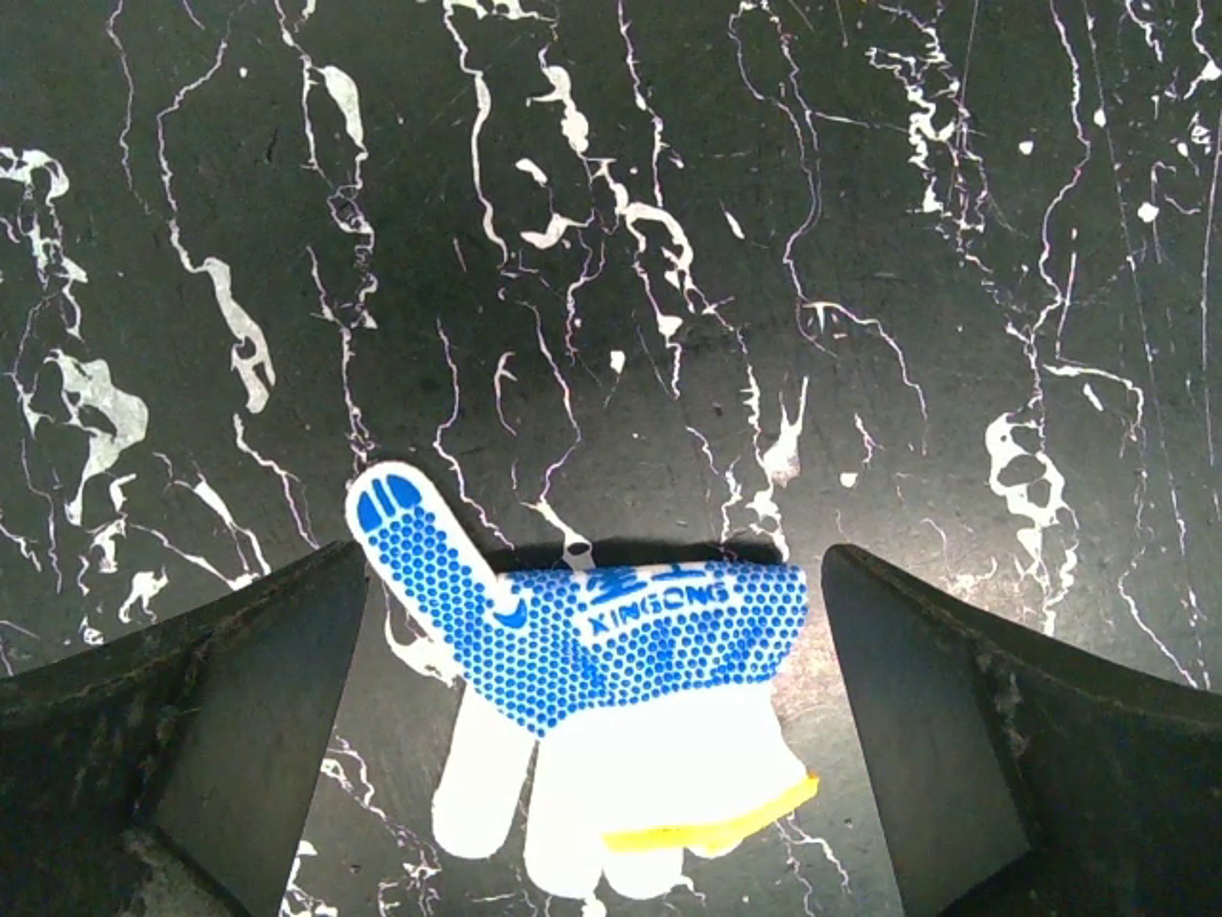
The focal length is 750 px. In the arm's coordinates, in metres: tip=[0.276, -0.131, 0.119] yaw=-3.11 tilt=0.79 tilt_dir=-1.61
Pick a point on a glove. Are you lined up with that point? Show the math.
Glove: at (634, 669)
Going straight down, the gripper lands at: (574, 492)
Offset right in the picture ≈ 0.019 m
Offset up in the picture ≈ -0.056 m
Picture right, in the arm's axes = (cos(yaw), sin(yaw)) = (cos(-3.11), sin(-3.11)) = (-1.000, -0.032)
Picture up, in the arm's axes = (-sin(yaw), cos(yaw)) = (0.032, -1.000)
Move = offset right · picture right + offset up · picture up = 0.019 · (-1.000, -0.032) + (-0.056) · (0.032, -1.000) = (-0.021, 0.055) m
Target = tip + move = (0.276, -0.131) + (-0.021, 0.055) = (0.255, -0.076) m
Length of the move = √((-0.021)² + 0.055²) = 0.059 m
Lined up (within 0.02 m)? 0.059 ≥ 0.02, so no
